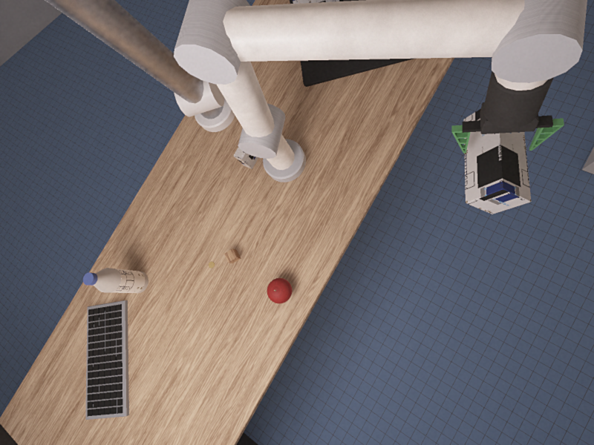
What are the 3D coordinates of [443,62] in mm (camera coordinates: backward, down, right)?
(-902, -418, 383)

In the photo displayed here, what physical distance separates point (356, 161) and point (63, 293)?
6.623 feet

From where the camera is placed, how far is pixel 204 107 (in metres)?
0.936

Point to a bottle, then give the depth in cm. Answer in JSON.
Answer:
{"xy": [117, 280], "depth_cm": 87.7}

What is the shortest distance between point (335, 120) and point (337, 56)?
1.652ft

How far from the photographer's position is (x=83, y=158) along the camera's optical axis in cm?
224.7

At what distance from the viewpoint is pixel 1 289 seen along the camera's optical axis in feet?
7.183

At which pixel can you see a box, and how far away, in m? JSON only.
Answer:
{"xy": [496, 170], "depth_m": 0.592}

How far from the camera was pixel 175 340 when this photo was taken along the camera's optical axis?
930 mm

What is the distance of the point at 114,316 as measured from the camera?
97.4 centimetres

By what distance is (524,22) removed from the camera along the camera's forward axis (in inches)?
14.76

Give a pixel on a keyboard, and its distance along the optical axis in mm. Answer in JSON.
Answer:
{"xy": [107, 361], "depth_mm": 950}

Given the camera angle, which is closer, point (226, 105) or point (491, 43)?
point (491, 43)

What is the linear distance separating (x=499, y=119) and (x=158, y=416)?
1008 mm

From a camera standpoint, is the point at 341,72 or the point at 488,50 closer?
the point at 488,50

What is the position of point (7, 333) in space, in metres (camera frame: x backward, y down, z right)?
(-2.106, 0.677, -1.768)

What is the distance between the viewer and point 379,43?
0.421 meters

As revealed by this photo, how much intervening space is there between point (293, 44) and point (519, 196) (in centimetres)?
44.5

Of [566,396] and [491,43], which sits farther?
[566,396]

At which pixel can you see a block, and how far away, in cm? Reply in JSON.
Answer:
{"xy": [232, 256], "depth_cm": 90.9}

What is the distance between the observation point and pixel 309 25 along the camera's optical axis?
425mm
